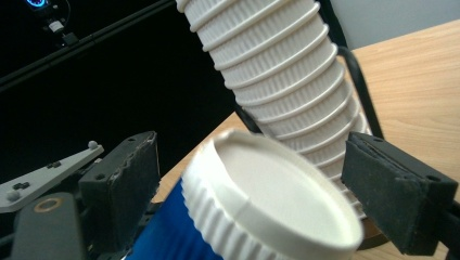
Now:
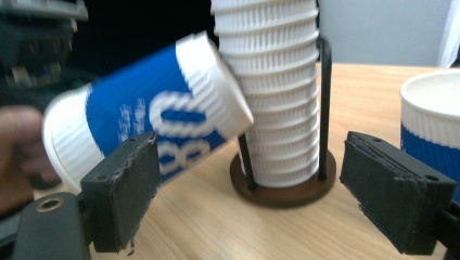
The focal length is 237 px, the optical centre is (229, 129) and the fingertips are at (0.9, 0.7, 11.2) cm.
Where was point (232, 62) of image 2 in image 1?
[253, 110]
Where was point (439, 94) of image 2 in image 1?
out of view
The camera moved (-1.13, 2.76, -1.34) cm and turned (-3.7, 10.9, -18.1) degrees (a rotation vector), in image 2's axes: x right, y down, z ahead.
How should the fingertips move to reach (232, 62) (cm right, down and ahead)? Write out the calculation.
Same point in image 1: (253, 110)
Lens distortion: small
Corrected for the turn = (253, 110) rotated by (3.7, -10.9, 18.1) degrees = (216, 96)
Shift in y = 96 − 62 = 34 px
Pixels from centre = 96 − 129 = -33 px
Depth = (focal length × move down − pixels from centre × move ahead) ÷ shift = (237 × 2.76 − (-33) × (-1.34)) ÷ 34 = (654.12 − 44.22) ÷ 34 = 609.9 ÷ 34 = 17.9 cm
Right of the camera = (x − centre x) × depth ÷ focal length = (232 − 229) × 17.9 ÷ 237 = 0.2 cm
Down from the camera = (y − centre y) × depth ÷ focal length = (62 − 129) × 17.9 ÷ 237 = -5.1 cm
Offset = (right, down, depth) − fingertips = (0.2, -5.1, 17.9) − (0.9, 0.7, 11.2) = (-0.7, -5.8, 6.7) cm
Between the fingers? no
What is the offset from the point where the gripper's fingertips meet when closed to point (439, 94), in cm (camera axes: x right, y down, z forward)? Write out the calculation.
Same point in image 1: out of view, so can't triangulate
Depth by eye ≈ 17.6 cm
Right of the camera ≈ 15.8 cm
Down from the camera ≈ -2.6 cm
Offset = (right, down, depth) − fingertips = (15.8, -2.6, 17.6) − (0.9, 0.7, 11.2) = (14.9, -3.3, 6.4) cm
Between the fingers? no
